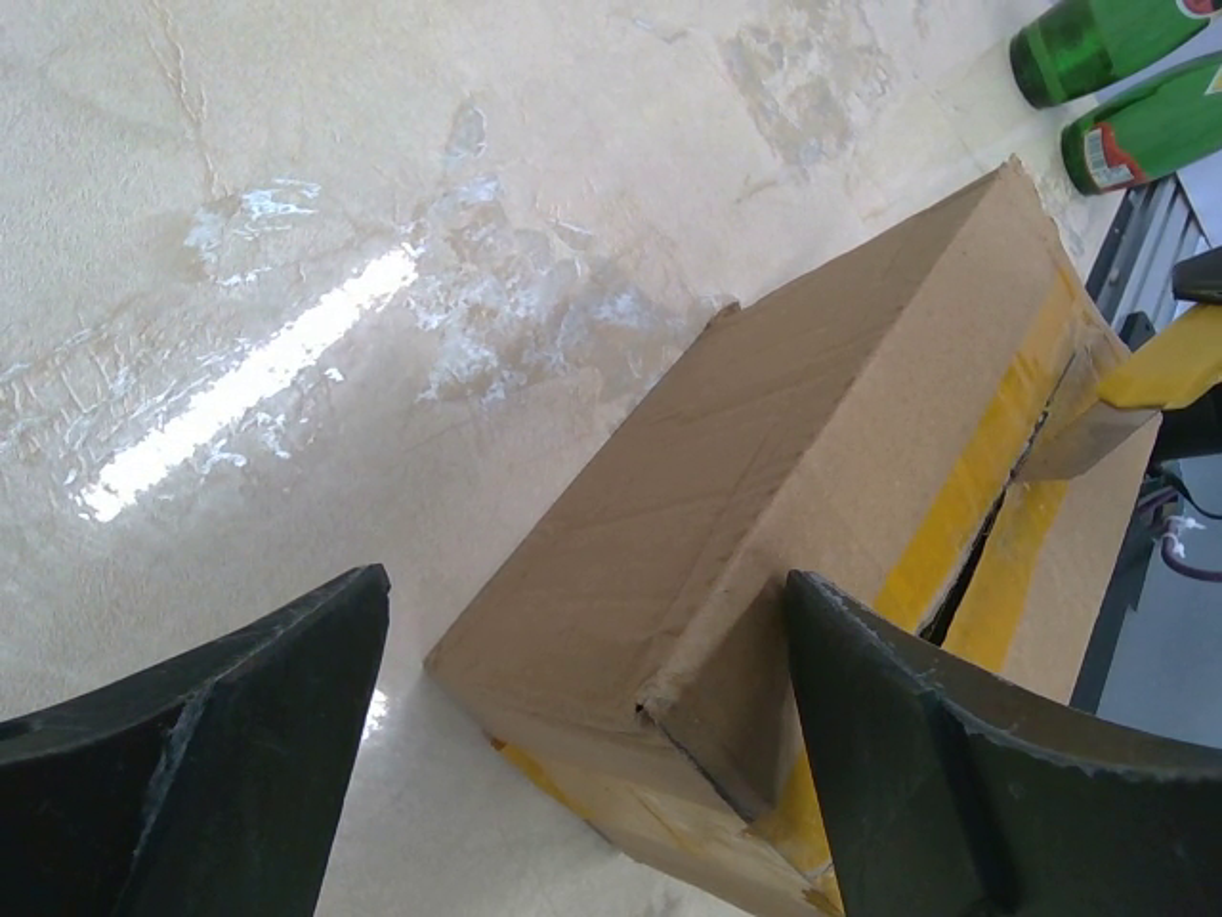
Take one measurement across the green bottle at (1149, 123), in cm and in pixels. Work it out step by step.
Physical size: about 6.4 cm
Edge pixels: (1133, 89), (1171, 170)
Apparent size = sqrt((1171 - 1133)^2 + (170 - 89)^2) = 89 px
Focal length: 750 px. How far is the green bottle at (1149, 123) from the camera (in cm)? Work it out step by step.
Depth = focal length * physical size / apparent size = 750 * 6.4 / 89 = 53.9 cm
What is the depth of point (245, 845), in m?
0.091
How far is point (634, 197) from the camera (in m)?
0.321
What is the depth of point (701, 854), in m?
0.190
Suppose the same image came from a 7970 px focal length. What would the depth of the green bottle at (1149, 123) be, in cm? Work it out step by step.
Depth = focal length * physical size / apparent size = 7970 * 6.4 / 89 = 573.1 cm
